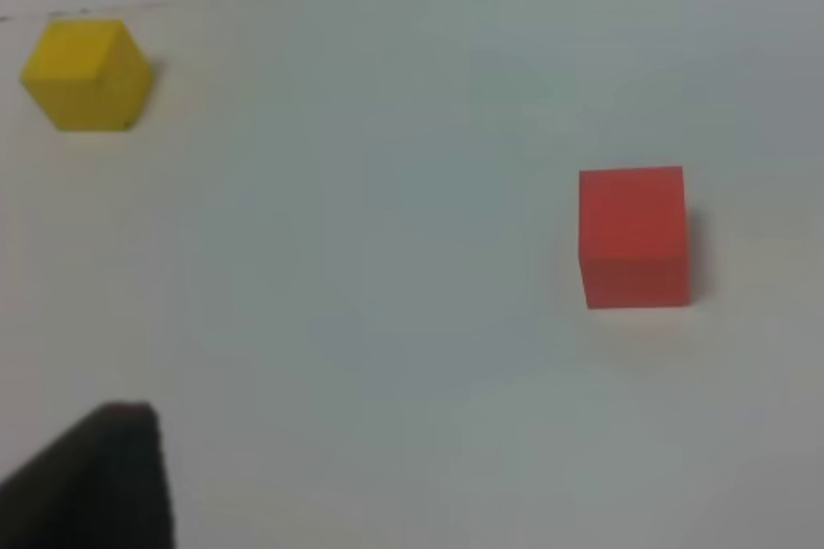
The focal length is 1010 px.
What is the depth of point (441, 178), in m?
0.448
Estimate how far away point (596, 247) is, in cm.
37.3
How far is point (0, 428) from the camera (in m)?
0.408
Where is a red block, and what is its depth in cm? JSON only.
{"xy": [635, 238], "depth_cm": 37.3}
